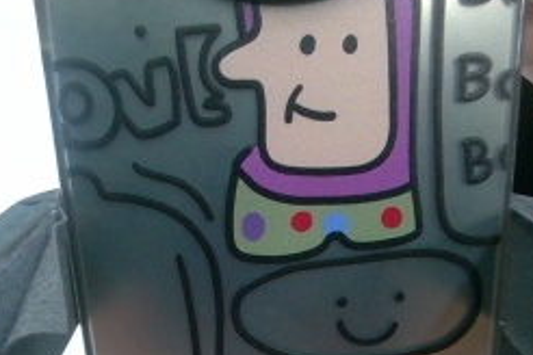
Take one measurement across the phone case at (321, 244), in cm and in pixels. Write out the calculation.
True span ≈ 7.2 cm
Edge pixels: (72, 244), (499, 244)
Span in pixels = 499 − 72 = 427 px
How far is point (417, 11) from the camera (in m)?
0.070
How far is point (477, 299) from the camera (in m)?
0.083
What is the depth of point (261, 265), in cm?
7.7
